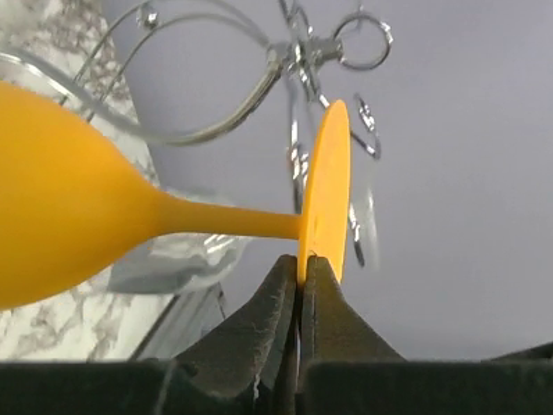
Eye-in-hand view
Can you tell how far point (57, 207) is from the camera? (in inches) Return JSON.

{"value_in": 6.1}

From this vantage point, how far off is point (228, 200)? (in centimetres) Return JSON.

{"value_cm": 82.4}

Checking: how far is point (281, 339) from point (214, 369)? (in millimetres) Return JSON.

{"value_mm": 18}

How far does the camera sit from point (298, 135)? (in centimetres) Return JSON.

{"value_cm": 73.3}

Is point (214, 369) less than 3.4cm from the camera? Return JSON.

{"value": false}

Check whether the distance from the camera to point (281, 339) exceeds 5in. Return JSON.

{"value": false}

